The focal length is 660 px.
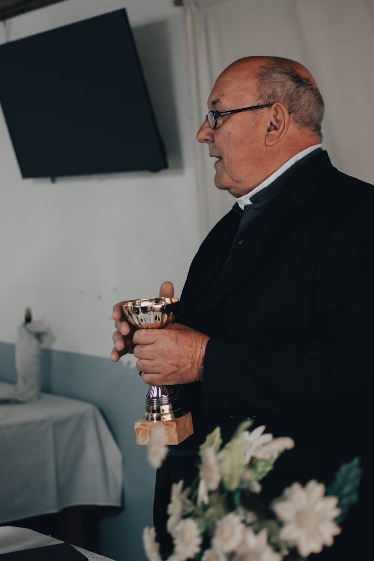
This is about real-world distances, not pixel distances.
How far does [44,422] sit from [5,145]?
1590mm

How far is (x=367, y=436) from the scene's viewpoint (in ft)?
4.44

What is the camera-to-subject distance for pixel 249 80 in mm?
1523

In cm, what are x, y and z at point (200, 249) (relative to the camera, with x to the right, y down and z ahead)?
(4, -8, 177)

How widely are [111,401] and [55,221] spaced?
37.3 inches

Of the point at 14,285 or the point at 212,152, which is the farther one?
the point at 14,285

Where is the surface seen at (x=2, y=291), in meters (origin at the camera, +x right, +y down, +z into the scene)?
(-1.02, 0.06, 3.64)

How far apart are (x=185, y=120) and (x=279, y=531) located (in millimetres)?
2236

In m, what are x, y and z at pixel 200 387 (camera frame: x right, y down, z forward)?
(0.03, 0.26, 1.60)

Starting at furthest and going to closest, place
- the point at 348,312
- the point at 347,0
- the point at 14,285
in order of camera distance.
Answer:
the point at 14,285, the point at 347,0, the point at 348,312

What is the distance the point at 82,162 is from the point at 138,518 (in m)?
1.60

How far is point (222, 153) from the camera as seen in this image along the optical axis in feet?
5.17

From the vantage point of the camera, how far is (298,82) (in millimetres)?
1510

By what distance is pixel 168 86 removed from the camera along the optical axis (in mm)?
2760

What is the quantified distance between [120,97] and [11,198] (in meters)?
1.09

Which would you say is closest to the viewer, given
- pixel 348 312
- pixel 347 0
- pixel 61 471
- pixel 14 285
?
pixel 348 312

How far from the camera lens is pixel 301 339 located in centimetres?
131

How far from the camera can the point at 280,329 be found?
55.4 inches

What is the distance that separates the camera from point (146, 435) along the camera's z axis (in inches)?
53.6

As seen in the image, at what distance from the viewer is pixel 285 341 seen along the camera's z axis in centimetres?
132

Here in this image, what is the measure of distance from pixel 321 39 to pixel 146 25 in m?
0.92

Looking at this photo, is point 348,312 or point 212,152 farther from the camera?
point 212,152
